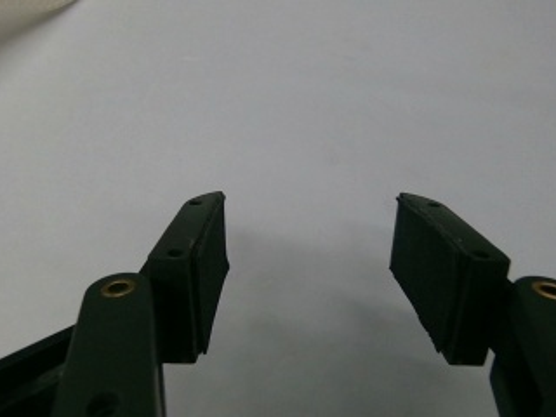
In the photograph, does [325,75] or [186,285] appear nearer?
[186,285]

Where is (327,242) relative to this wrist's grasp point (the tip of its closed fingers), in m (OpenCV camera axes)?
(0.010, 0.006, 0.028)

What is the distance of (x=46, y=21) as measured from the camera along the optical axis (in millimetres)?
236

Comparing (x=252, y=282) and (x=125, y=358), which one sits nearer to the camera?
(x=125, y=358)

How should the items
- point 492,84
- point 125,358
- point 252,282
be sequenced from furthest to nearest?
point 492,84
point 252,282
point 125,358

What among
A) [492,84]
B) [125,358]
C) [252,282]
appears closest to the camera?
[125,358]

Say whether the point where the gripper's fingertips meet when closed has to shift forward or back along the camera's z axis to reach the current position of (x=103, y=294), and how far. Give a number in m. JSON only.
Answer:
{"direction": "back", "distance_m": 0.046}

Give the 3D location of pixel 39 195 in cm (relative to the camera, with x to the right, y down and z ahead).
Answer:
(-9.9, -0.5, 15.5)

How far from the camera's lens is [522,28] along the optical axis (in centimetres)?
22.4

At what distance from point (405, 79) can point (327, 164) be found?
0.074m

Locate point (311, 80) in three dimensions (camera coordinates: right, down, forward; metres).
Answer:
(0.018, -0.066, 0.194)

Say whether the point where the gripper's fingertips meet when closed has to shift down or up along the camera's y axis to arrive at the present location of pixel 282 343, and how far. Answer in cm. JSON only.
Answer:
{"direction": "down", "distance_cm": 3.6}

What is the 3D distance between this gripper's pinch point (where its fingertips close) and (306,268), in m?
0.027

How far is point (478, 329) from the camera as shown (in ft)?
0.239

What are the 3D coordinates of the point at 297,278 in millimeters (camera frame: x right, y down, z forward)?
(7, 25, 132)

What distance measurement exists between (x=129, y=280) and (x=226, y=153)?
0.337 ft

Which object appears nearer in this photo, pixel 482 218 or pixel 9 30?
pixel 482 218

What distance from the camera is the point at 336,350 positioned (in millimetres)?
119

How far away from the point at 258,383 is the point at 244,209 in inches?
2.48

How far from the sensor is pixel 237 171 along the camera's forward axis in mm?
159

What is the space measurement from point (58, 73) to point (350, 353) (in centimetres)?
20.5

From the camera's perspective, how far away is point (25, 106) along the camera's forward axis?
7.41 inches

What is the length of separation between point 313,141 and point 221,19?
12.1 centimetres

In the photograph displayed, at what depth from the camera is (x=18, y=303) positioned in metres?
0.130

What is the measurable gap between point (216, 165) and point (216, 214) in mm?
74

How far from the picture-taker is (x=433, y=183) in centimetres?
15.4

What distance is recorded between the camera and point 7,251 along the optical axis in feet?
0.464
